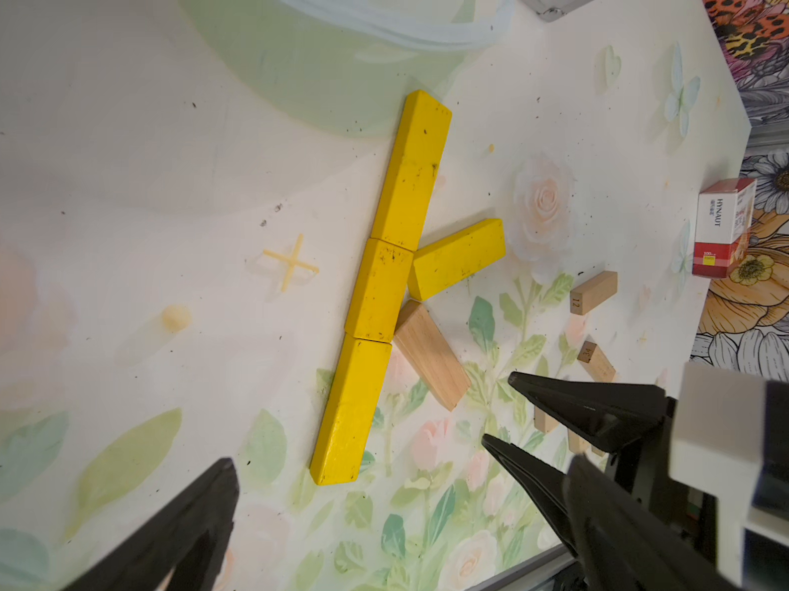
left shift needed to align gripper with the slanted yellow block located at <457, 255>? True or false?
false

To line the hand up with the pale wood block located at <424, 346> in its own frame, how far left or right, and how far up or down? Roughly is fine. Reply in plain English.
The sideways and vertical offset from the gripper's axis to the pale wood block located at <424, 346> is 1 centimeter to the right and 6 centimeters down.

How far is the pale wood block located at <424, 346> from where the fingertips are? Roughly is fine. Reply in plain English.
Right now, the pale wood block located at <424, 346> is 15 centimeters from the gripper tips.

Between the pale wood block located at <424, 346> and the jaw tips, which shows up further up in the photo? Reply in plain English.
In the photo, the pale wood block located at <424, 346> appears further up.

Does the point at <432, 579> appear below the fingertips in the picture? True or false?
True.

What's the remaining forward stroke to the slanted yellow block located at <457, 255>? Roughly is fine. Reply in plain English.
Along the tool axis, the slanted yellow block located at <457, 255> sits beyond the tool tip by 17 centimeters.

